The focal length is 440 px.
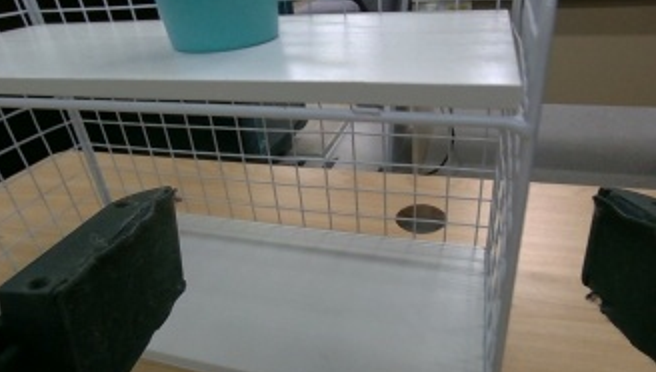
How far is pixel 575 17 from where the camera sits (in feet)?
4.276

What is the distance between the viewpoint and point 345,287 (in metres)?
0.331

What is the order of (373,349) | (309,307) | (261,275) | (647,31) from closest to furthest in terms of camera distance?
1. (373,349)
2. (309,307)
3. (261,275)
4. (647,31)

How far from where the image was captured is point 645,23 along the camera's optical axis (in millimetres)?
1256

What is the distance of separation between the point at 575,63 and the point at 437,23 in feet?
4.557

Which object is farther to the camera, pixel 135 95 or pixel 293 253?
pixel 293 253

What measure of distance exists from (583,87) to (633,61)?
15.6 centimetres

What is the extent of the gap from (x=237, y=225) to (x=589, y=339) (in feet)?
0.978

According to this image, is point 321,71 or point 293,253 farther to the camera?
point 293,253

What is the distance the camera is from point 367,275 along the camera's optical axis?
13.36 inches

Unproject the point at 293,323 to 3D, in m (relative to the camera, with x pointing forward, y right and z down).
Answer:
(0.307, -0.024, 0.096)

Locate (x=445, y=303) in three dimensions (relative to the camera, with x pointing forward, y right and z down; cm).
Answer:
(30.8, 8.3, 8.3)

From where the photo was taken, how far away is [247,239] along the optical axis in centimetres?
39.5

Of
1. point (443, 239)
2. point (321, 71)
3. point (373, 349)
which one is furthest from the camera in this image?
point (443, 239)

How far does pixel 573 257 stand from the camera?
1.162ft

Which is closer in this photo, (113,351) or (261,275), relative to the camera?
(113,351)

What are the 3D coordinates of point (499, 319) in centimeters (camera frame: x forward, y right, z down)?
(19.2, 7.6, 5.9)

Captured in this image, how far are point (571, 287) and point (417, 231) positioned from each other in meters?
0.133

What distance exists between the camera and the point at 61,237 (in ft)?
1.520

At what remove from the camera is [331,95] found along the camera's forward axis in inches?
6.37

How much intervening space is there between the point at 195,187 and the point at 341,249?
0.768 feet

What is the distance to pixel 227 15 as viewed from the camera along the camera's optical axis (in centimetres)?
21.1

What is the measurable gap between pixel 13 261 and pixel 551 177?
1778 mm
